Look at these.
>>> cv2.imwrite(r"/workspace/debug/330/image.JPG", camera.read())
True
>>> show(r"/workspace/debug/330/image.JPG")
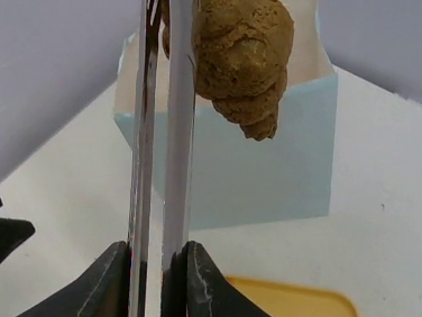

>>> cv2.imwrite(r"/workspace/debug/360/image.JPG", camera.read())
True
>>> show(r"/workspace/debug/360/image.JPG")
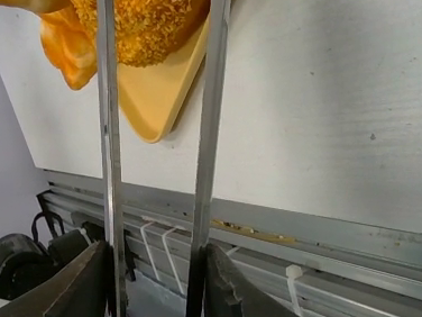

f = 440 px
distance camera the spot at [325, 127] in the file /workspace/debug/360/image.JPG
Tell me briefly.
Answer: Estimated at 20.3 centimeters.
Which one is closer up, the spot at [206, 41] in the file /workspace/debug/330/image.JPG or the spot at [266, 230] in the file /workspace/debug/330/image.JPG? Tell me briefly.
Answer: Going with the spot at [206, 41] in the file /workspace/debug/330/image.JPG.
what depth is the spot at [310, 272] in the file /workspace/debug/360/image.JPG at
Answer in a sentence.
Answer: It's 26.1 centimeters away.
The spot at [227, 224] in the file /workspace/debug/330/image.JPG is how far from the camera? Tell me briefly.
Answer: 61.9 centimeters or so.
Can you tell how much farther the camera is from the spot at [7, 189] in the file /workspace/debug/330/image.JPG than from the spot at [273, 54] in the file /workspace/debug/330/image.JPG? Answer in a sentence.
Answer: That's about 52.4 centimeters.
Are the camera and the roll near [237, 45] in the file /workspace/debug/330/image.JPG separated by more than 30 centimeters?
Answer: No
